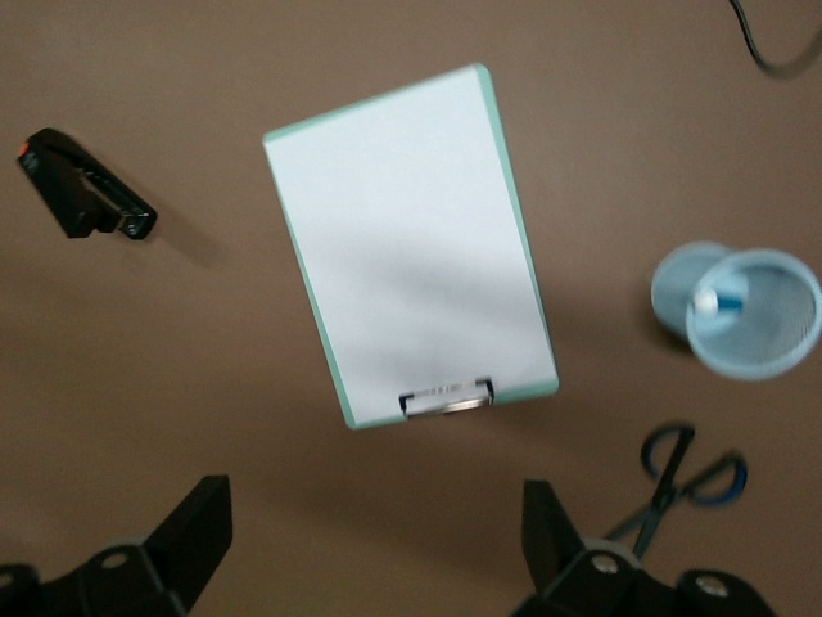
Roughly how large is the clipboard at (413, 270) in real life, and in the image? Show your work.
Actual span: about 30.8 cm
Edge pixels: (374, 98), (446, 411)
Span in the image = sqrt((446 - 374)^2 + (411 - 98)^2) = 321 px
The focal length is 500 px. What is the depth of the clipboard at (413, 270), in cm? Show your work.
Depth = focal length * actual span / span in the image = 500 * 30.8 / 321 = 48.0 cm
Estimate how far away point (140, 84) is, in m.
0.494
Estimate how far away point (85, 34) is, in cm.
49.3
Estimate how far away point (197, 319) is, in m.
0.533
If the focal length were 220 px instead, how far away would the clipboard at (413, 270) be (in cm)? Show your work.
Depth = focal length * actual span / span in the image = 220 * 30.8 / 321 = 21.1 cm
